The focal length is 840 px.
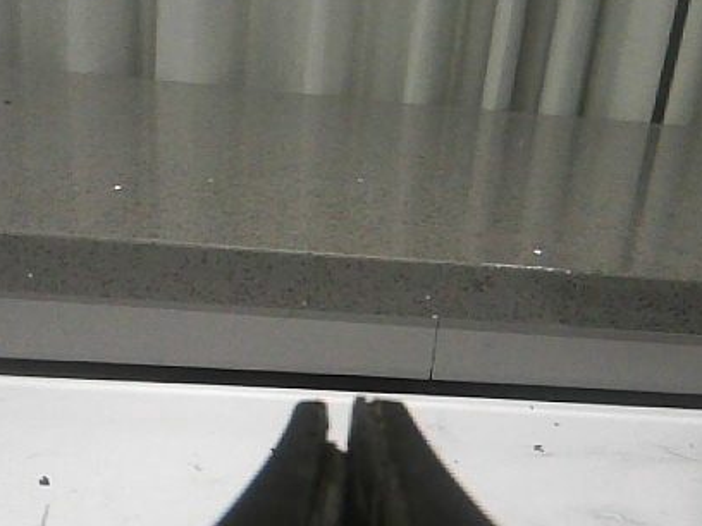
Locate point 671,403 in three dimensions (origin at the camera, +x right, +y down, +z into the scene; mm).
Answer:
(221, 97, 582)

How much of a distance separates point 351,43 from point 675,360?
0.56m

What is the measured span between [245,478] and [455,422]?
0.15m

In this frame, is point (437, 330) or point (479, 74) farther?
point (479, 74)

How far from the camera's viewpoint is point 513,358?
564 millimetres

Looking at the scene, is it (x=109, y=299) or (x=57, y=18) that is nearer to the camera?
(x=109, y=299)

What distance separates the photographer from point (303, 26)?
0.97 meters

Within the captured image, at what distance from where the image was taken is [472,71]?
39.12 inches

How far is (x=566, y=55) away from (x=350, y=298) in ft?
1.95

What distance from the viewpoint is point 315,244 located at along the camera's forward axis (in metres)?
0.53

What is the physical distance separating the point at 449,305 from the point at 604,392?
134mm

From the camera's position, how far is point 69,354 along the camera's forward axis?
1.779 feet

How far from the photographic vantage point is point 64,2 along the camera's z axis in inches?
37.74

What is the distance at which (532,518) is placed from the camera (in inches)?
17.47

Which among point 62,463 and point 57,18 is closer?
point 62,463

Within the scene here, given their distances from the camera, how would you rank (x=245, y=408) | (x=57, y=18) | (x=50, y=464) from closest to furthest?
(x=50, y=464) → (x=245, y=408) → (x=57, y=18)

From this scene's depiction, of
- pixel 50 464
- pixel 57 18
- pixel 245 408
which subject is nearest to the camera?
pixel 50 464

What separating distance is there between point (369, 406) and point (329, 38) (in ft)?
2.94

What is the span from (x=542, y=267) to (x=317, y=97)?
1.728ft

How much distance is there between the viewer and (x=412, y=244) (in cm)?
55.0

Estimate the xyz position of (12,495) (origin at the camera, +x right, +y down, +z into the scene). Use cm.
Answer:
(-16.8, 11.6, 42.3)

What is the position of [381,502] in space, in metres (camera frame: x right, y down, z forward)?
(0.003, 0.026, 0.090)

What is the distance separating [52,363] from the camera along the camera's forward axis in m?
0.55
